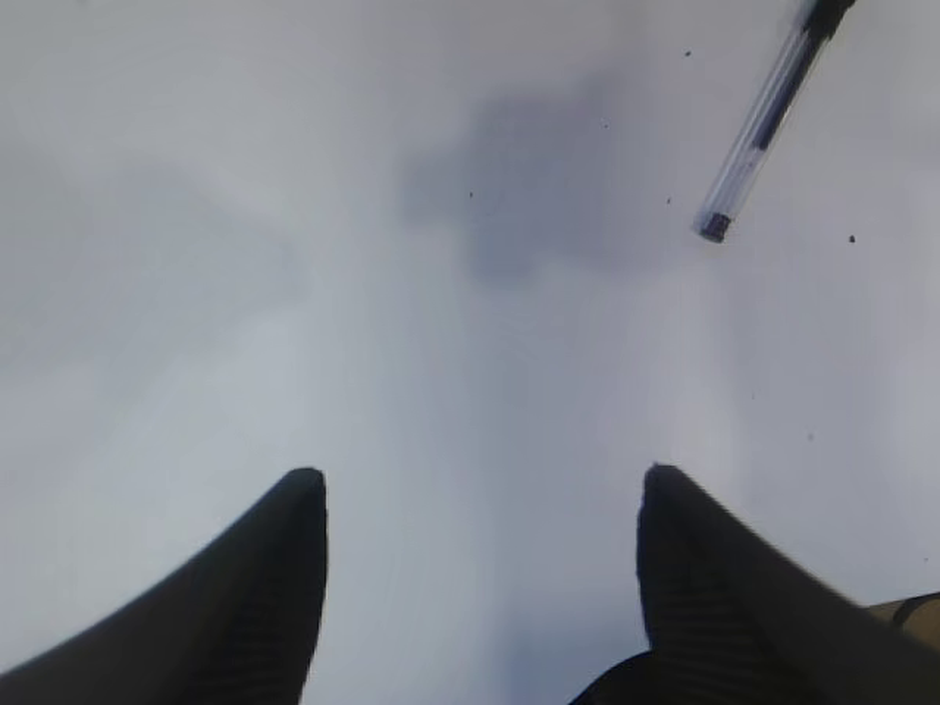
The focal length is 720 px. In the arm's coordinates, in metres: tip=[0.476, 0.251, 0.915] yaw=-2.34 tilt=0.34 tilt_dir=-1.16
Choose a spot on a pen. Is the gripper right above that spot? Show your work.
Pen: pixel (808, 40)
Going straight down, the gripper lands at: (426, 396)
Error right in the picture: about 0.138 m
Error up in the picture: about 0.129 m
Picture right, in the arm's axes = (cos(yaw), sin(yaw)) = (cos(-2.34), sin(-2.34)) = (-0.696, -0.718)
Picture up, in the arm's axes = (-sin(yaw), cos(yaw)) = (0.718, -0.696)
Move = error right * picture right + error up * picture up = 0.138 * (-0.696, -0.718) + 0.129 * (0.718, -0.696) = (-0.003, -0.189) m
Target = tip + move = (0.476, 0.251) + (-0.003, -0.189) = (0.473, 0.062) m
Distance to move = sqrt((-0.003)^2 + (-0.189)^2) = 0.189 m
Lined up (within 0.02 m)? 0.189 >= 0.02, so no
